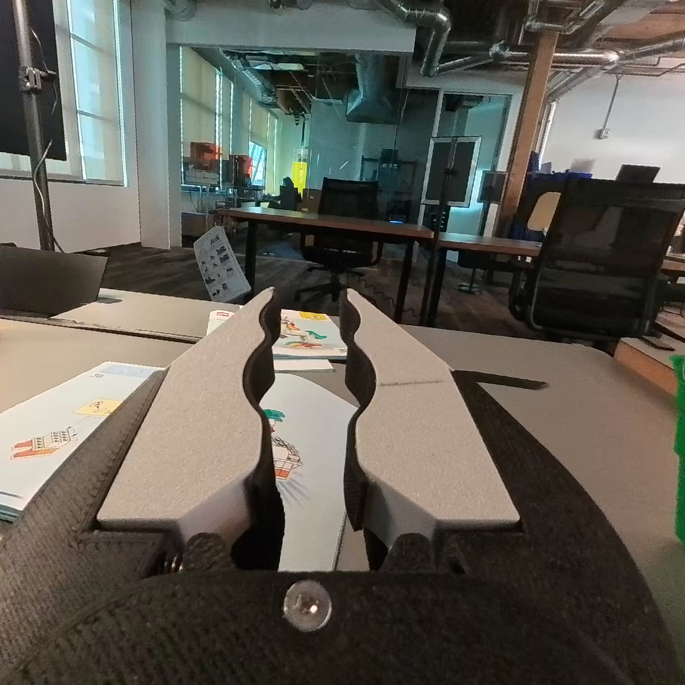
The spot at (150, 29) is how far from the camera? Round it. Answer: 427 cm
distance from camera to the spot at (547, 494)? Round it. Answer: 7 cm
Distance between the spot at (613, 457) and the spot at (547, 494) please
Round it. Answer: 30 cm
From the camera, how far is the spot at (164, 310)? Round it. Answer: 52 cm
